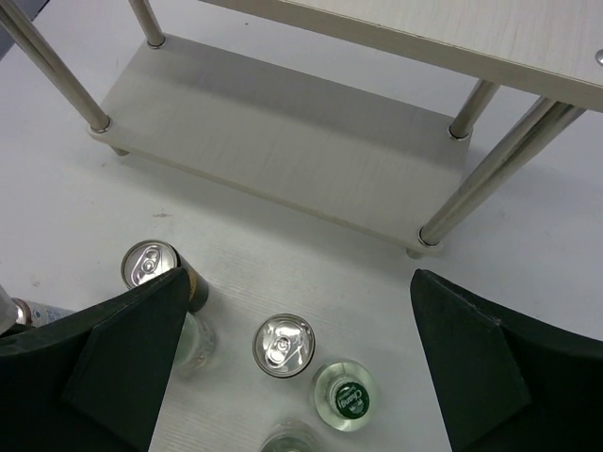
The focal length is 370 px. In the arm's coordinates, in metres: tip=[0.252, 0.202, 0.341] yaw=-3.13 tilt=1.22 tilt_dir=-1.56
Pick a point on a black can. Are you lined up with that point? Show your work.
Black can: pixel (284, 346)
Going straight down, the gripper lands at: (304, 327)
Gap right in the image ≈ -0.017 m
Gap up in the image ≈ -0.016 m
Image right, in the arm's axes = (cos(yaw), sin(yaw)) = (cos(-3.13), sin(-3.13)) = (-1.000, -0.012)
Image up, in the arm's axes = (-sin(yaw), cos(yaw)) = (0.012, -1.000)
Move = gap right · image right + gap up · image up = -0.017 · (-1.000, -0.012) + (-0.016) · (0.012, -1.000) = (0.017, 0.016) m
New position = tip + move = (0.252, 0.202) + (0.017, 0.016) = (0.269, 0.218) m
Length of the move = √(0.017² + 0.016²) = 0.023 m
Lined up (within 0.02 m)? 0.023 ≥ 0.02, so no
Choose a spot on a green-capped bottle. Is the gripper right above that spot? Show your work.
Green-capped bottle: pixel (344, 397)
Going straight down, the gripper lands at: (304, 327)
Gap right in the image ≈ 0.032 m
Gap up in the image ≈ -0.056 m
Image right, in the arm's axes = (cos(yaw), sin(yaw)) = (cos(-3.13), sin(-3.13)) = (-1.000, -0.012)
Image up, in the arm's axes = (-sin(yaw), cos(yaw)) = (0.012, -1.000)
Move = gap right · image right + gap up · image up = 0.032 · (-1.000, -0.012) + (-0.056) · (0.012, -1.000) = (-0.033, 0.056) m
New position = tip + move = (0.252, 0.202) + (-0.033, 0.056) = (0.219, 0.258) m
Length of the move = √((-0.033)² + 0.056²) = 0.065 m
Lined up (within 0.02 m)? 0.065 ≥ 0.02, so no
